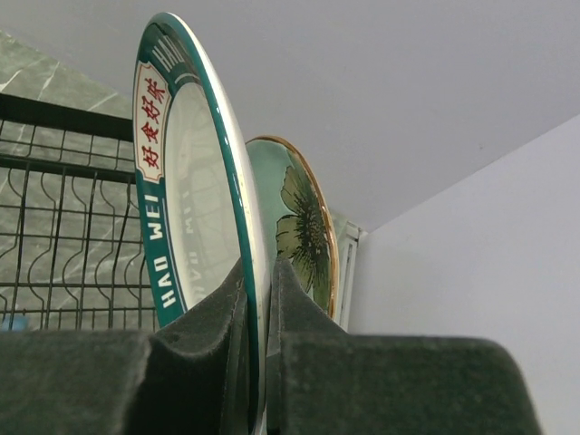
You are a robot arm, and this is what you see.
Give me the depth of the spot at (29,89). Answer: Close to 552mm.
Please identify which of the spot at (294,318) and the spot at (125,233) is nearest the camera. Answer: The spot at (294,318) is in front.
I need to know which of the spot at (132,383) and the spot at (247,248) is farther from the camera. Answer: My answer is the spot at (247,248).
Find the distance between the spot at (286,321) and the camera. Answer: Estimated at 85mm.
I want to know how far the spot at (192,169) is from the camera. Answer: The depth is 224mm.
